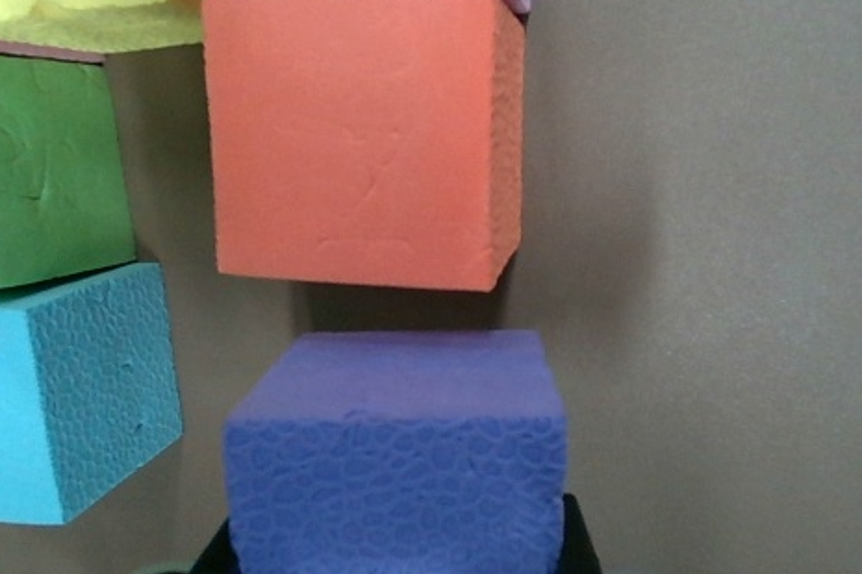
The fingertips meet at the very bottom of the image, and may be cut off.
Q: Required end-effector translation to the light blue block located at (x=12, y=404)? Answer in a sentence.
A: I can touch the light blue block located at (x=12, y=404) with my fingertips by moving 101 mm left, 29 mm up and 17 mm forward.
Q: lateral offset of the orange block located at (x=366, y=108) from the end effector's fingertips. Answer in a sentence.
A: To be in line with the orange block located at (x=366, y=108), the fingertips should slide 8 mm left.
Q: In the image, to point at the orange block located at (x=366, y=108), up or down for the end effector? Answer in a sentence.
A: In the camera picture, the vertical way to aim at the orange block located at (x=366, y=108) is up.
